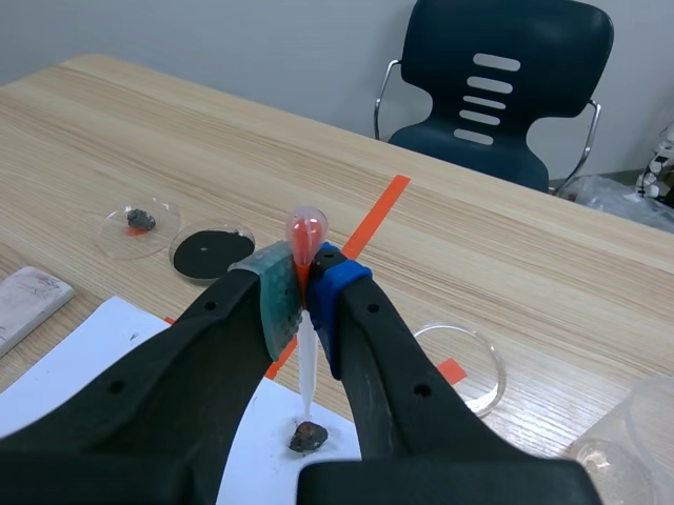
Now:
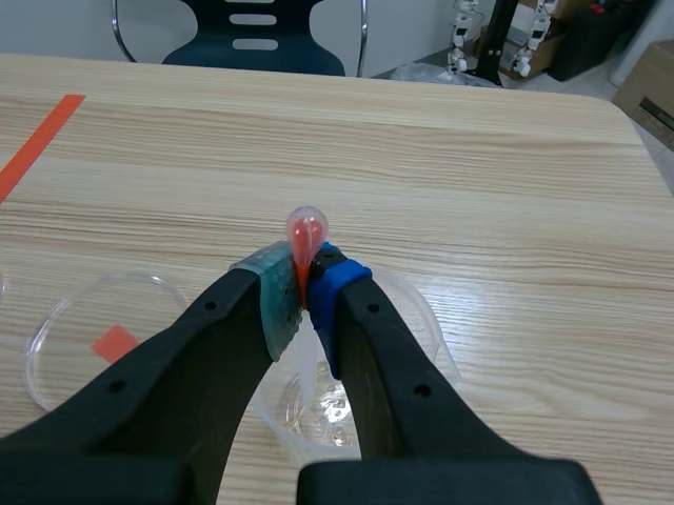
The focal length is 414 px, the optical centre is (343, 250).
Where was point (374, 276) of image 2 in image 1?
[638, 386]
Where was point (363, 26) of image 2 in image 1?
[586, 149]
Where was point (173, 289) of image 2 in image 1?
[485, 345]
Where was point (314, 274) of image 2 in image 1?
on the gripper
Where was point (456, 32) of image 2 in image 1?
[655, 158]
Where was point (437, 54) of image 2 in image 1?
[626, 172]
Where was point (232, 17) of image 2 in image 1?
[462, 112]
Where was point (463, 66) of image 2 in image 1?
[655, 192]
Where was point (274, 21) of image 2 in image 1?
[497, 122]
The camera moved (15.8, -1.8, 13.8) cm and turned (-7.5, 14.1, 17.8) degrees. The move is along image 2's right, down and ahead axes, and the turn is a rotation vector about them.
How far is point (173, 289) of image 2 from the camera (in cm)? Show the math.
Same point in image 1: (485, 345)
Lens distortion: small
With the camera's turn undone = (485, 345) rotated by (7.5, -14.1, -17.8) degrees = (390, 257)
Parallax in x = 390 − 173 = 217 px
Pixels from centre = 390 − 343 = 47 px
Depth = (focal length × move right − pixels from centre × move ahead) / parallax = (414 × 15.8 − 47 × 13.8) / 217 = (6541.2 − 648.6) / 217 = 5892.6 / 217 = 27.2 cm
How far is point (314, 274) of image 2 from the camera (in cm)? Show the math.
Same point in image 1: it moves with the camera, so can't triangulate
Depth by eye ≈ 11.4 cm
